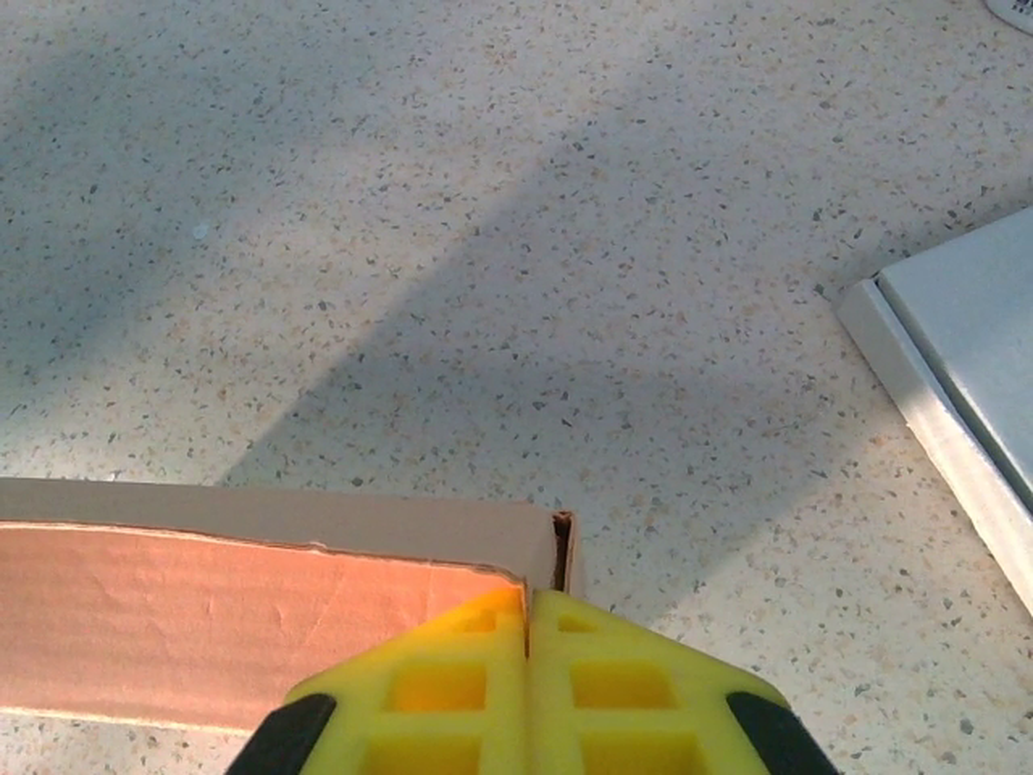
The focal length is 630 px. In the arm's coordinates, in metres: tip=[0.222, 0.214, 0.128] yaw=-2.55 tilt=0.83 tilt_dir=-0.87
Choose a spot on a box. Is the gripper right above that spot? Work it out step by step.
Box: pixel (941, 323)
Spot straight below the gripper: (574, 632)
Error right in the image ≈ 0.115 m
Error up in the image ≈ 0.085 m
Image right, in the arm's axes = (cos(yaw), sin(yaw)) = (cos(-2.55), sin(-2.55)) = (-0.830, -0.558)
Image up, in the arm's axes = (-sin(yaw), cos(yaw)) = (0.558, -0.830)
Move = error right · image right + error up · image up = 0.115 · (-0.830, -0.558) + 0.085 · (0.558, -0.830) = (-0.048, -0.135) m
Target = tip + move = (0.222, 0.214) + (-0.048, -0.135) = (0.174, 0.079) m
Length of the move = √((-0.048)² + (-0.135)²) = 0.143 m
Lined up (within 0.02 m)? 0.143 ≥ 0.02, so no
